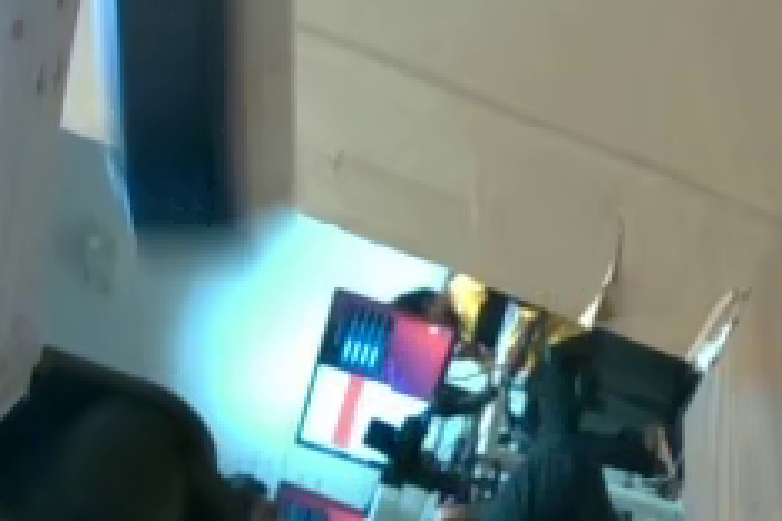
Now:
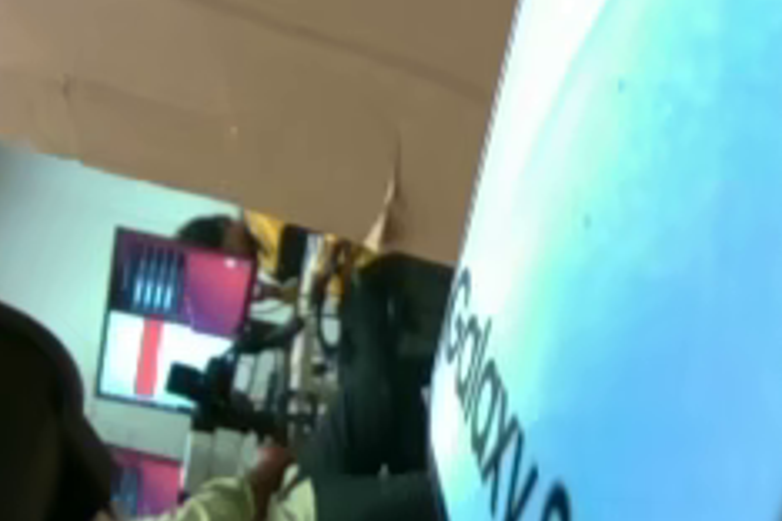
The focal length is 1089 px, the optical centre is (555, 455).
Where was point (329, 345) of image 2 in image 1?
[514, 416]
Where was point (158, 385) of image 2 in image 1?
[354, 438]
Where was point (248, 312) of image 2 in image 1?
[445, 377]
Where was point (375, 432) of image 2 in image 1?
[554, 503]
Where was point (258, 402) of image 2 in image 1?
[445, 463]
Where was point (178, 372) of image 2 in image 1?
[375, 427]
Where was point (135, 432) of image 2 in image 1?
[325, 480]
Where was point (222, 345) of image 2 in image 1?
[419, 406]
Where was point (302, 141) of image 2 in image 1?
[535, 224]
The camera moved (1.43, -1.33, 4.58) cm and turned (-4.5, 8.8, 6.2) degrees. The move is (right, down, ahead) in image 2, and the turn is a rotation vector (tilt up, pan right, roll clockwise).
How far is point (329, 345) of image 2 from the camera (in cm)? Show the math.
Same point in image 1: (514, 416)
Lens distortion: small
Without the rotation = (514, 416) rotated by (4.5, -8.8, -6.2) degrees = (335, 342)
Disparity in x = 335 - 329 = 6 px, too small to triangulate
Depth ~ 335.7 cm
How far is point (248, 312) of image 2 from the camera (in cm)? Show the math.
Same point in image 1: (445, 377)
Lens distortion: small
Without the rotation = (445, 377) rotated by (4.5, -8.8, -6.2) degrees = (258, 309)
Disparity in x = 258 - 248 = 10 px
Pixels from centre = 258 - 555 = -297 px
Depth = (focal length * move right - pixels from centre * move ahead) / disparity = (1089 * 1.43 - (-297) * 4.58) / 10 = (1557.27 - (-1360.26)) / 10 = 2917.53 / 10 = 291.8 cm
